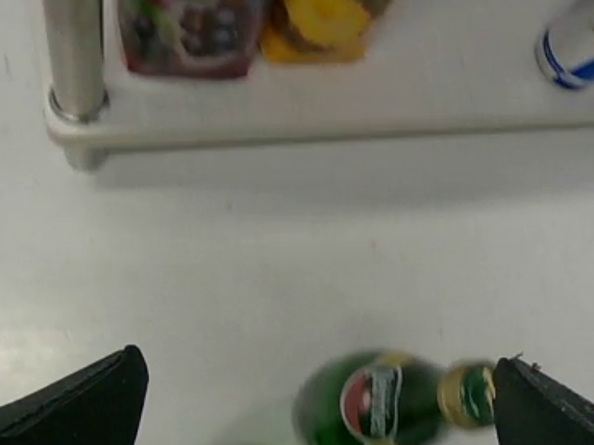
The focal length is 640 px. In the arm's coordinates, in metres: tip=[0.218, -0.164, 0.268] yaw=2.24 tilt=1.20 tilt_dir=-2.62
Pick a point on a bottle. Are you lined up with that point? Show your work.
Bottle: at (371, 410)
Going straight down, the gripper lands at: (181, 435)
Gap right in the picture ≈ 0.072 m
Gap up in the picture ≈ 0.008 m
Picture right, in the arm's axes = (cos(yaw), sin(yaw)) = (cos(2.24), sin(2.24)) = (-0.620, 0.784)
Picture up, in the arm's axes = (-sin(yaw), cos(yaw)) = (-0.784, -0.620)
Move = gap right * picture right + gap up * picture up = 0.072 * (-0.620, 0.784) + 0.008 * (-0.784, -0.620) = (-0.051, 0.051) m
New position = tip + move = (0.218, -0.164) + (-0.051, 0.051) = (0.167, -0.113) m
Distance to move = sqrt((-0.051)^2 + 0.051^2) = 0.072 m
Lined up (within 0.02 m)? 0.072 >= 0.02, so no
